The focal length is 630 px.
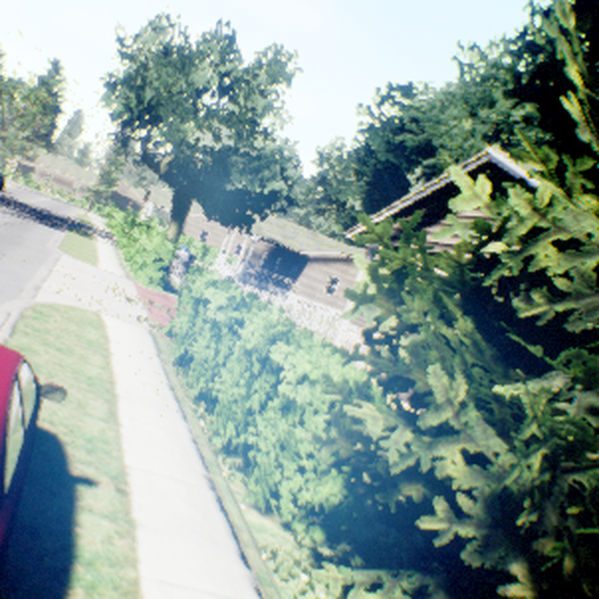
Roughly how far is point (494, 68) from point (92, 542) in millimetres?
72026

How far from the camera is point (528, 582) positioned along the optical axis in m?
4.66

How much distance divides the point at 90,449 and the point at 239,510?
191 cm

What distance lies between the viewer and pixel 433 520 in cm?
426

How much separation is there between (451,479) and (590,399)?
3.95 feet

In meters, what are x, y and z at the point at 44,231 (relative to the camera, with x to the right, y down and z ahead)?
(-14.54, -3.93, 34.28)

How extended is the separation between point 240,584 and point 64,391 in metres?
2.40

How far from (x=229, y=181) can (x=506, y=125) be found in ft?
125

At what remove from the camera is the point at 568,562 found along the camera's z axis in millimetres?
4098

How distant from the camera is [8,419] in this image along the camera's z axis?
3.79 metres

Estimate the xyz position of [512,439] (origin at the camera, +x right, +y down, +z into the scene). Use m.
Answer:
(1.38, 0.90, 4.55)

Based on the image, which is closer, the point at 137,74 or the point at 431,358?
the point at 431,358

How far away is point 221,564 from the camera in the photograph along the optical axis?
20.6 ft

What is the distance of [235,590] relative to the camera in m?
5.93

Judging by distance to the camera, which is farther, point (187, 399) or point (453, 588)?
point (187, 399)

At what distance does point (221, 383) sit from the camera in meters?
11.2

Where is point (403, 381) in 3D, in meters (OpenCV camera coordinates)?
(0.99, 0.79, 6.61)

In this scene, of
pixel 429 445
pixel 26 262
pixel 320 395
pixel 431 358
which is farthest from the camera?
pixel 26 262

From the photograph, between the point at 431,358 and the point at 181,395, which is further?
the point at 181,395

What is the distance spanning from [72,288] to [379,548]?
13135 mm

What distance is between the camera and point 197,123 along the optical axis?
1130 inches

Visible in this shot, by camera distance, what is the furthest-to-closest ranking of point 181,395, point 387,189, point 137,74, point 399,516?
1. point 387,189
2. point 137,74
3. point 181,395
4. point 399,516

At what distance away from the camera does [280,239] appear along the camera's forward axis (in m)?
51.7
